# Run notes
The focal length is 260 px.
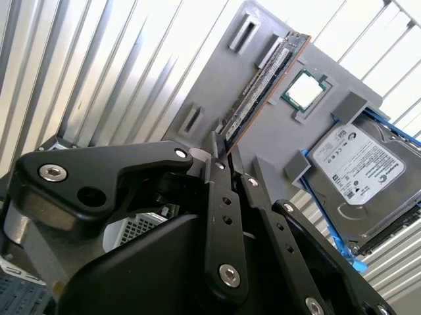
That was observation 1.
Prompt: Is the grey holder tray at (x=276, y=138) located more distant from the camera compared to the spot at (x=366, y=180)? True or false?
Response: true

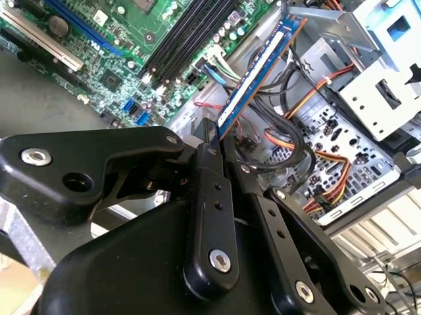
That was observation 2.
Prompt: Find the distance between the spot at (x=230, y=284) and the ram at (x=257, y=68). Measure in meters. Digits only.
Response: 0.113

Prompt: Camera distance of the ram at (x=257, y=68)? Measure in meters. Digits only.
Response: 0.140

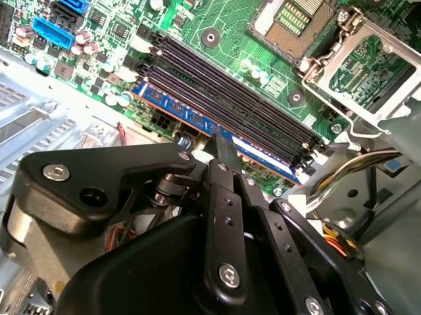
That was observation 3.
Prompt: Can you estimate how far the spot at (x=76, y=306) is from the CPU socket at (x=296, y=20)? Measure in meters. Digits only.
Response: 0.184

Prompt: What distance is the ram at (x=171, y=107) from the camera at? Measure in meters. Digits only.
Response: 0.163

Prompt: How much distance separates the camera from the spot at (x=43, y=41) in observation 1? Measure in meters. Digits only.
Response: 0.278

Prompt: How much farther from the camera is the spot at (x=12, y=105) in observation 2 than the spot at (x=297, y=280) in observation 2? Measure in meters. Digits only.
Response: 0.186

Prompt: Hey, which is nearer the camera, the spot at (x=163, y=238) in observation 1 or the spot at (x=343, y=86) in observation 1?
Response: spot at (x=163, y=238) in observation 1

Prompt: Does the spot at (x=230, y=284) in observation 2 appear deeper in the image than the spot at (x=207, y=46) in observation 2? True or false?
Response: false

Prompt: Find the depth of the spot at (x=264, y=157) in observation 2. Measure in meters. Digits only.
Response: 0.390

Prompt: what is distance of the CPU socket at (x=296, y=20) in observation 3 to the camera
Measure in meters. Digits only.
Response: 0.166

